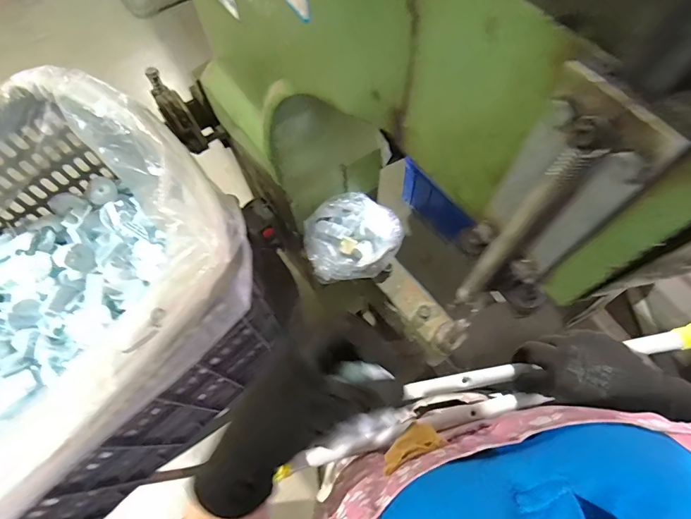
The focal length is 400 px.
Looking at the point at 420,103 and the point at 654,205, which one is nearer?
the point at 654,205

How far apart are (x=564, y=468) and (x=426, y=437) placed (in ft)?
0.323

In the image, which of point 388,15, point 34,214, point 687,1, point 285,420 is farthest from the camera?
point 34,214

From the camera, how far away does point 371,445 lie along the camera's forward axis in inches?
15.19

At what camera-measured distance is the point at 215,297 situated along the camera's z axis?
39.8cm

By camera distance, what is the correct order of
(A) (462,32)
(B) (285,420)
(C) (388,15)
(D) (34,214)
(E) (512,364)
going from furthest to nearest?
(D) (34,214) → (E) (512,364) → (B) (285,420) → (C) (388,15) → (A) (462,32)

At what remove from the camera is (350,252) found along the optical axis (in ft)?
1.911

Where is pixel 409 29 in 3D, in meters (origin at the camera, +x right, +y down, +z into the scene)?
(0.029, -0.105, 0.183)

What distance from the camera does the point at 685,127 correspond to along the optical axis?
0.112 metres

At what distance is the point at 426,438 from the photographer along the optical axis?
284mm

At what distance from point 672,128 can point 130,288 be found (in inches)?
22.74

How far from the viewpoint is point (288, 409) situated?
24.7 centimetres

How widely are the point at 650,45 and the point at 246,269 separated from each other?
1.222 ft

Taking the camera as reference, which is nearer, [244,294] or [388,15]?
[388,15]

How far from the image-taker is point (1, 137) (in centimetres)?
54.6

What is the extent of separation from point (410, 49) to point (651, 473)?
0.239m

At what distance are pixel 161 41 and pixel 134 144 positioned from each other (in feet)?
7.448

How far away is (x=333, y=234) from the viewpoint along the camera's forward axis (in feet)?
1.906

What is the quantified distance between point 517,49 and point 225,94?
0.438 metres

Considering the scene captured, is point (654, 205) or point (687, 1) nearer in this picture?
point (687, 1)

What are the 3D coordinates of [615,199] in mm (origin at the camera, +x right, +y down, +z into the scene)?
(96, -21, 142)

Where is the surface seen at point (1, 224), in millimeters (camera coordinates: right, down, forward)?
(-540, -55, 629)

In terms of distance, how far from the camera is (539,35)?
0.133 meters
